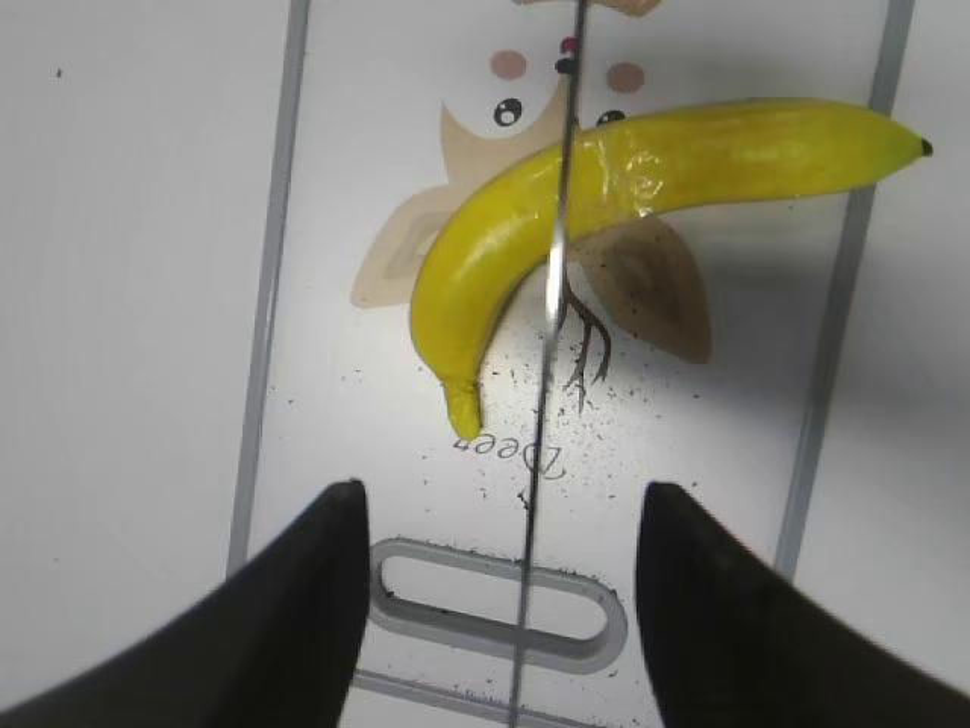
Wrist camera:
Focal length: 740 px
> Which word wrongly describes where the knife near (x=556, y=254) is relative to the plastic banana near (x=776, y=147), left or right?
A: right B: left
A
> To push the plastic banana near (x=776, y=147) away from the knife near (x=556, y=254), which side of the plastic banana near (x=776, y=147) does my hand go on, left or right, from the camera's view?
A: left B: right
A
